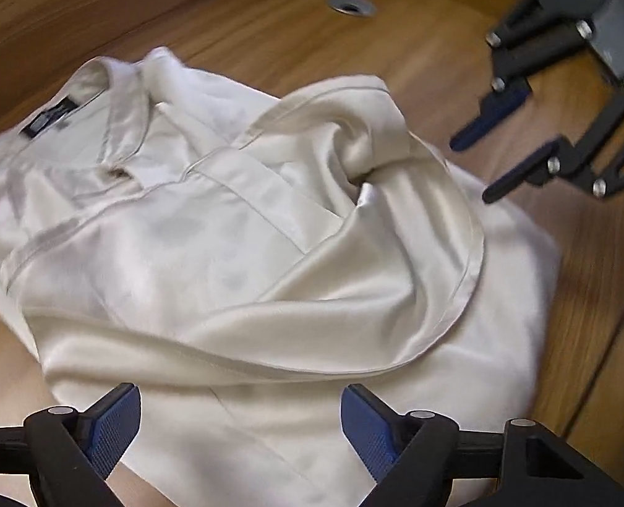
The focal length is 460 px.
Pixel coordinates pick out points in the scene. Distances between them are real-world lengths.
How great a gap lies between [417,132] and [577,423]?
0.826 ft

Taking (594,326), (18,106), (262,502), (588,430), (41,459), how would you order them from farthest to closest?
(18,106), (594,326), (588,430), (262,502), (41,459)

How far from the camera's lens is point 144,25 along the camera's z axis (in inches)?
17.45

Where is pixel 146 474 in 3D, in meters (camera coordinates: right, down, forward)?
(-0.073, 0.101, 0.181)

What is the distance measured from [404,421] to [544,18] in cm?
26.2

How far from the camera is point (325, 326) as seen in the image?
22.3cm

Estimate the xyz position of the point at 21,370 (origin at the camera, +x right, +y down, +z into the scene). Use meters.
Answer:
(-0.152, 0.063, 0.202)

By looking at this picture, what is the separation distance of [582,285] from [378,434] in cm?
25.3

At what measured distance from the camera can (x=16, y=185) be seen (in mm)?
251

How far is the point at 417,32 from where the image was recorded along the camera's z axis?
0.497 meters

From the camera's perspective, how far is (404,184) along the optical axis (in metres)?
0.308

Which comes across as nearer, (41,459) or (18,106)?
(41,459)

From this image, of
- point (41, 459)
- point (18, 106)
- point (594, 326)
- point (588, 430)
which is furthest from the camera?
point (18, 106)

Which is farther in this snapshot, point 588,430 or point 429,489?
point 588,430

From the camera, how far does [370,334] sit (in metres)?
0.227

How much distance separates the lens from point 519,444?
0.081 metres

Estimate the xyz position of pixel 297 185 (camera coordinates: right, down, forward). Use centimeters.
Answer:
(-0.9, -4.3, 28.7)

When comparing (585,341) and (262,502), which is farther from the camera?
(585,341)

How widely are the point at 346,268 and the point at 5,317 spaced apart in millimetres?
195

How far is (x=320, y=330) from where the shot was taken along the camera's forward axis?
0.223 metres

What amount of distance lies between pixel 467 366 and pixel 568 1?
229 millimetres

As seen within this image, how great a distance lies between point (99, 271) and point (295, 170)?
5.42 inches

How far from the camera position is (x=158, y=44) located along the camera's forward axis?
42.0 cm
